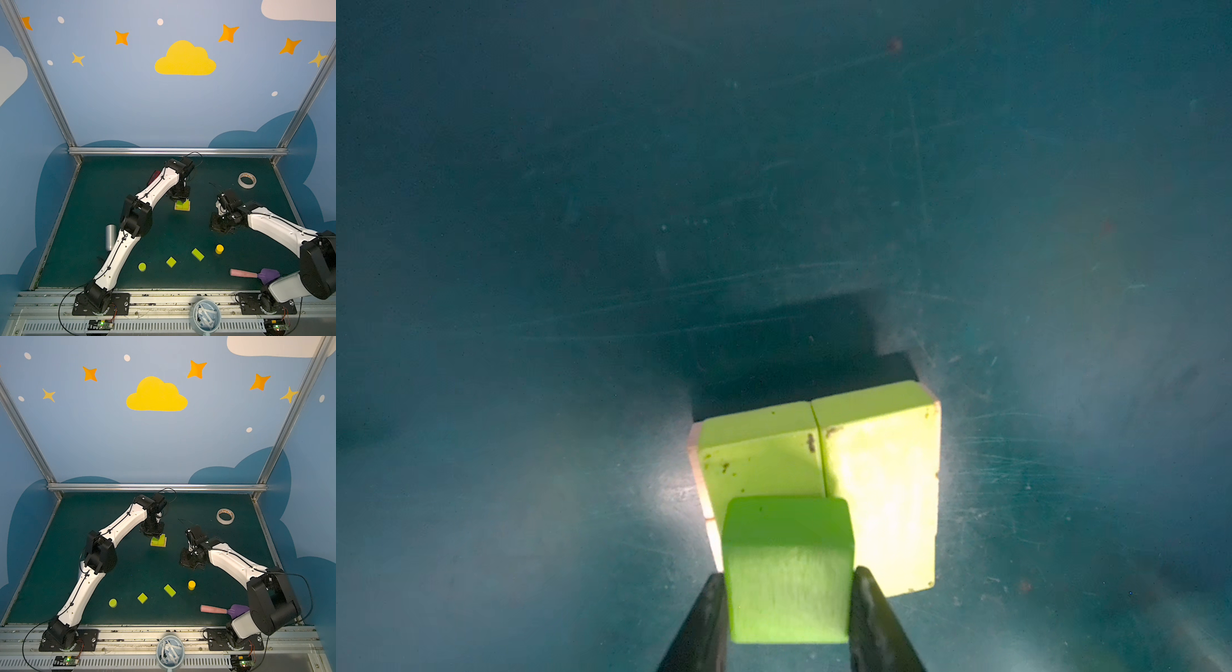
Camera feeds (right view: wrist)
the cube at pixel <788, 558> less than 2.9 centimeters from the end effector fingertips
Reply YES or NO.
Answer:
YES
